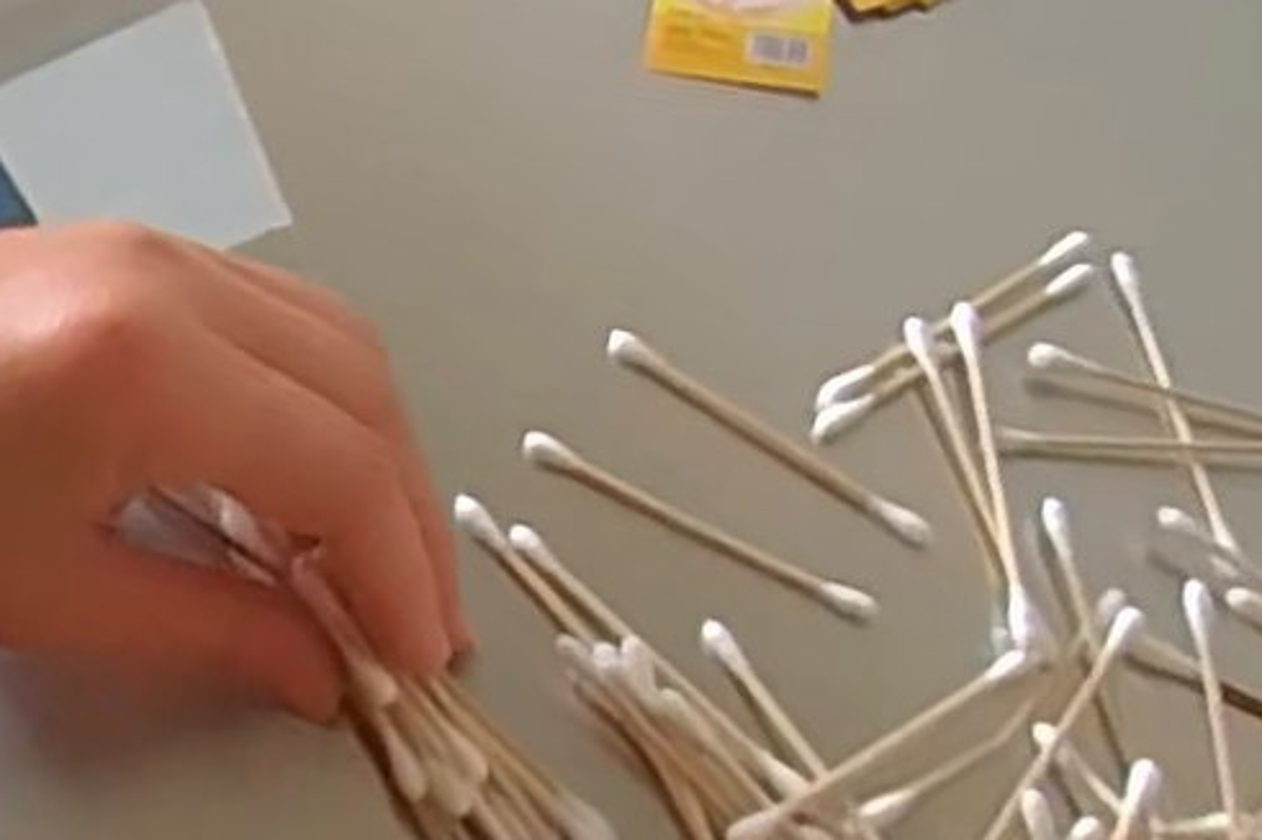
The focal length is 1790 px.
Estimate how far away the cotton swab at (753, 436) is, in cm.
35.5
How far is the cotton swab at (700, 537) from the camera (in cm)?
34.2
